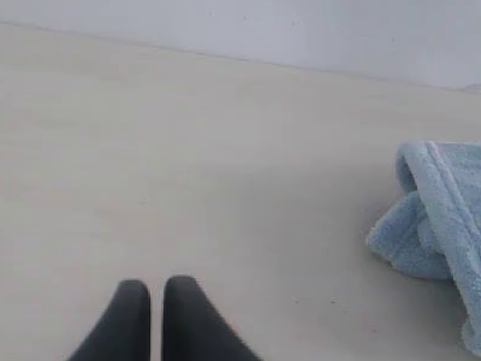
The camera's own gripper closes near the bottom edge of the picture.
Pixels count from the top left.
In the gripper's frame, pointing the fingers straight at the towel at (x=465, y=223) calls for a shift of 0.18 metres to the right and 0.06 metres down.
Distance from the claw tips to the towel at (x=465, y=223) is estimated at 0.28 metres.
